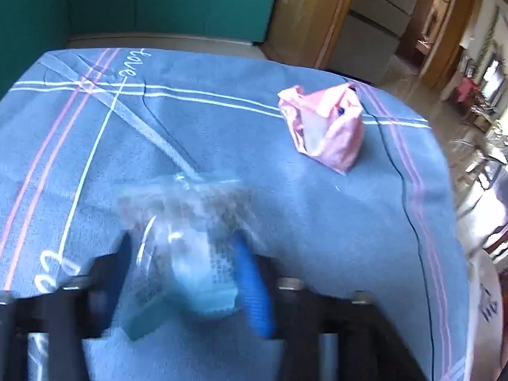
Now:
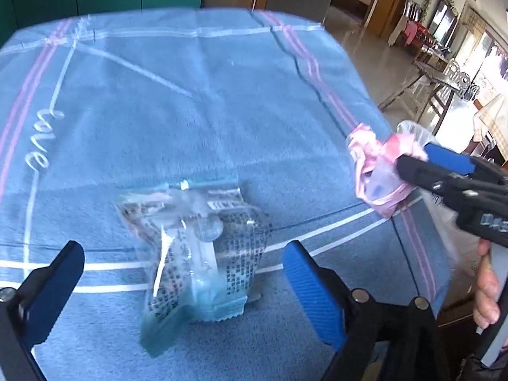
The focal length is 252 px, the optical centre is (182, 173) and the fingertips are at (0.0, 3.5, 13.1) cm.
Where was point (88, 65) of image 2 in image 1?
[129, 155]
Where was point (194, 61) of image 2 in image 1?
[288, 177]
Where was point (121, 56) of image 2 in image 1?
[181, 149]
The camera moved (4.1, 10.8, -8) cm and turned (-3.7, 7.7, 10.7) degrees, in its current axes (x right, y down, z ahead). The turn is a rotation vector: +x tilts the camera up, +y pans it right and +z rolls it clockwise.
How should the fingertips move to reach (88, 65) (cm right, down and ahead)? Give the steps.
Same point in image 1: (129, 155)
Lens distortion: too large to triangulate
Estimated depth ≈ 24.9 cm
Right of the camera ≈ -10.5 cm
Down from the camera ≈ -12.1 cm
Offset = (right, down, depth) - fingertips = (-10.5, -12.1, 24.9) - (0.0, 3.5, 13.1) = (-10.5, -15.6, 11.8) cm
Between the fingers? no
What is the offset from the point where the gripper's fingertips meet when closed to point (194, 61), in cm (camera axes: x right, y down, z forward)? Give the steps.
Same point in image 1: (288, 177)
Lens distortion: too large to triangulate
Estimated depth ≈ 26.6 cm
Right of the camera ≈ 1.4 cm
Down from the camera ≈ -12.8 cm
Offset = (right, down, depth) - fingertips = (1.4, -12.8, 26.6) - (0.0, 3.5, 13.1) = (1.4, -16.3, 13.5) cm
Between the fingers? no
